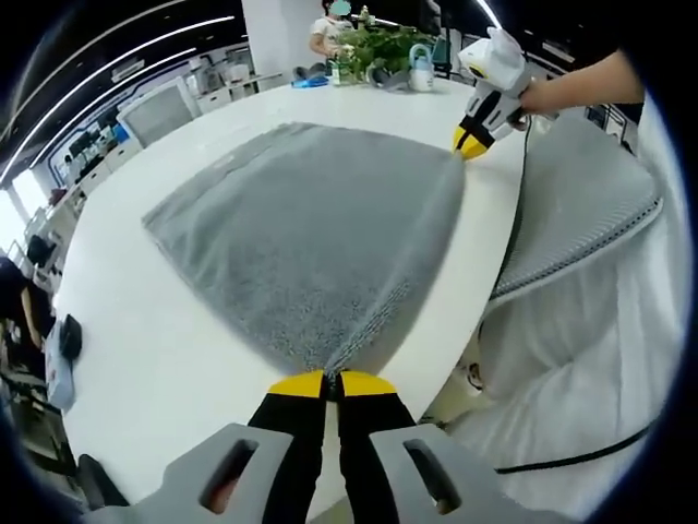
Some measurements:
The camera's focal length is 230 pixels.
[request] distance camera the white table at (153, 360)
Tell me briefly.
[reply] Depth: 5.2 in.
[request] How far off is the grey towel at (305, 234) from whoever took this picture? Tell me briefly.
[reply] 7.6 in.
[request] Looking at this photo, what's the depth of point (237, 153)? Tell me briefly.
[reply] Point (237, 153) sits about 13.5 in away.
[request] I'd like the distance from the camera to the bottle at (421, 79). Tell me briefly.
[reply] 24.5 in.
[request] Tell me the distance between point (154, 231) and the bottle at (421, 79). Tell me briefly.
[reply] Around 37.2 in, point to point.
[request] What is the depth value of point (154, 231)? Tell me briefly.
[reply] It's roughly 9.2 in from the lens.
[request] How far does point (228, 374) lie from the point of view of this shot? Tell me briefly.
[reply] The camera is 5.1 in from point (228, 374).
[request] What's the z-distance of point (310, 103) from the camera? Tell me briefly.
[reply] Its depth is about 21.8 in.
